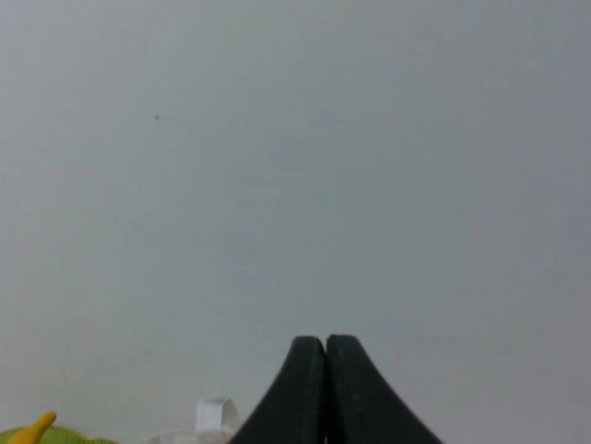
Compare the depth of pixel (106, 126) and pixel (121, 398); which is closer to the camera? Pixel (106, 126)
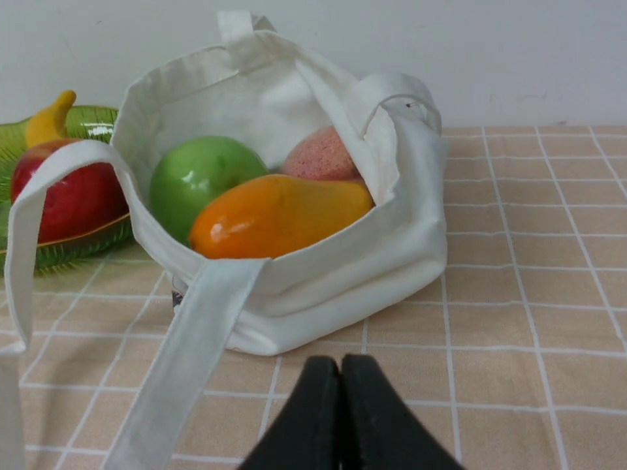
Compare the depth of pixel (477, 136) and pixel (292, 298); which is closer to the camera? Pixel (292, 298)
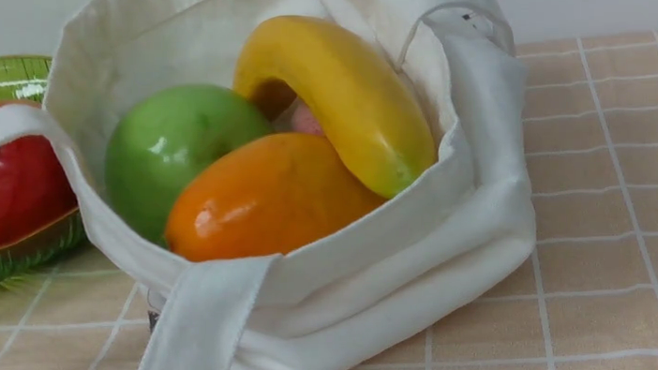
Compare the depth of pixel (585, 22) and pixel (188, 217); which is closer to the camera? Pixel (188, 217)
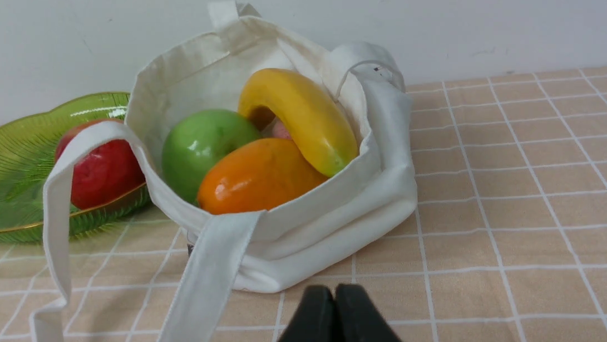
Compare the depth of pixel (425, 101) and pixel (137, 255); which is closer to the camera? Pixel (137, 255)
